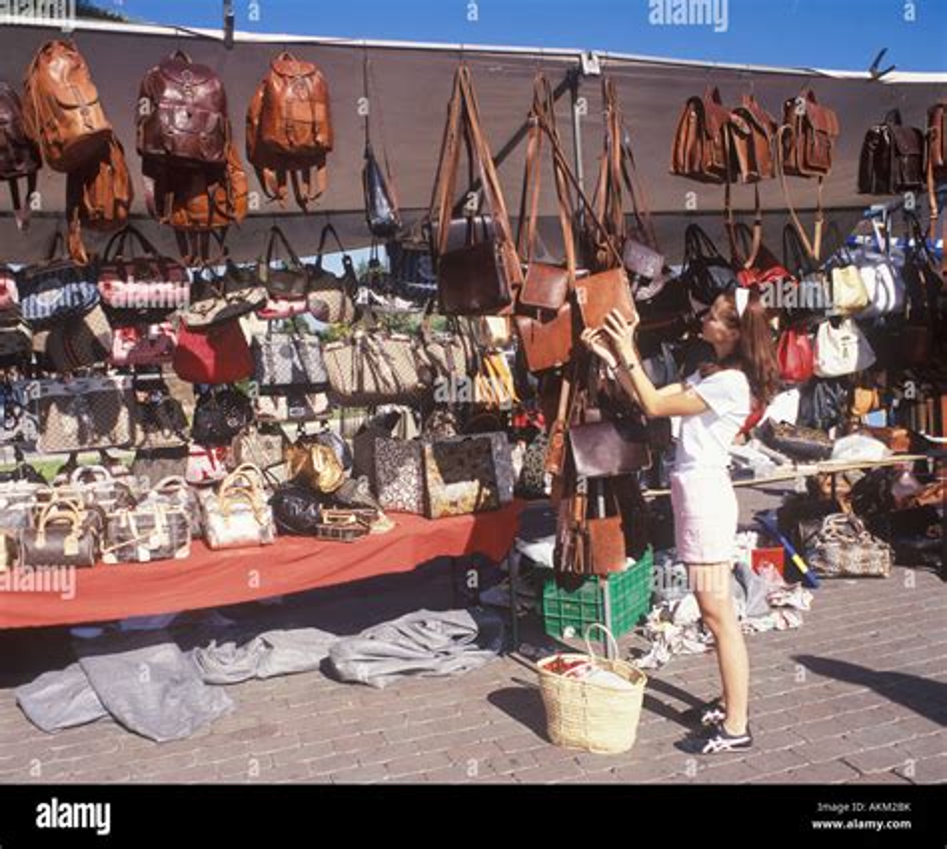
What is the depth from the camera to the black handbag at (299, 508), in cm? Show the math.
Edge pixels: (296, 483), (296, 535)
Actual size across the line of sight ≈ 28.3 cm
Size in the image = 535 - 483 = 52 px
Focal length ≈ 910 px
Depth = focal length · actual size / size in the image = 910 · 28.3 / 52 = 495.2 cm
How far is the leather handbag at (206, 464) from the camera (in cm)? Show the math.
Edge pixels: (186, 465), (227, 464)
Actual size across the line of sight ≈ 26.7 cm
Size in the image = √((227 - 186)² + (465 - 464)²) = 41 px
Depth = focal length · actual size / size in the image = 910 · 26.7 / 41 = 592.6 cm
